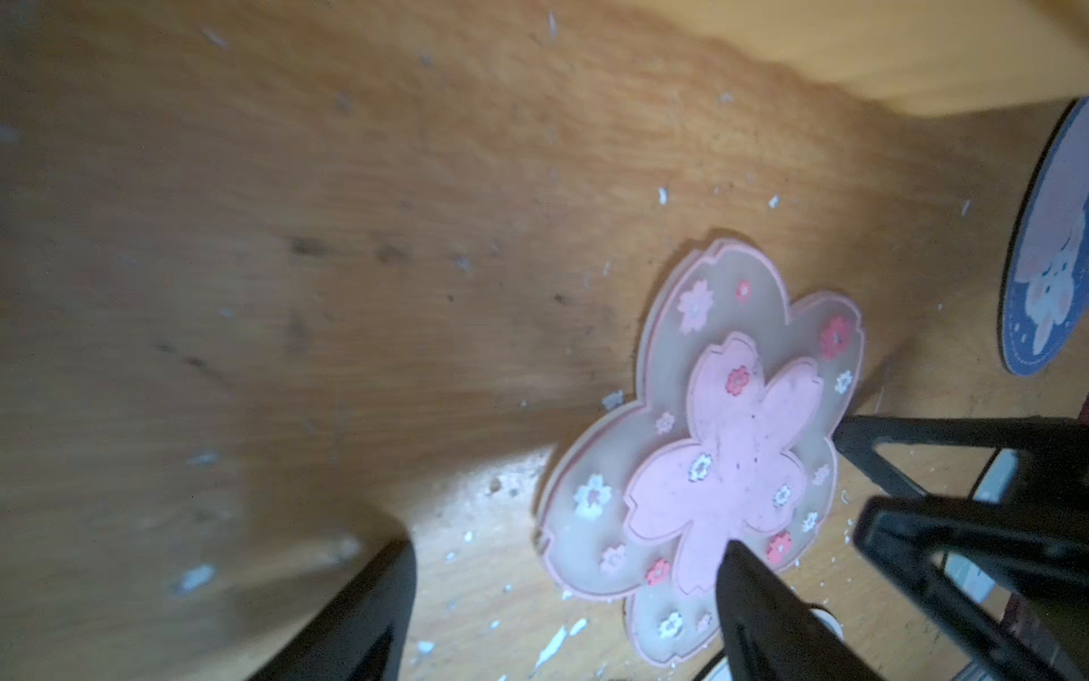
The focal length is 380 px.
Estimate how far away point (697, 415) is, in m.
0.130
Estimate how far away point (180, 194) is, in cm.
6.3
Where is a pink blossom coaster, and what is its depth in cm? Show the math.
Position in the image: (701, 466)
Edges: (625, 602), (808, 296)
Size in pixels = sqrt((808 - 625)^2 + (602 - 296)^2) = 357 px
Physical size ≈ 12.5 cm
Depth = focal length * physical size / size in pixels = 380 * 12.5 / 357 = 13.3 cm
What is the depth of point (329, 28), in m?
0.067
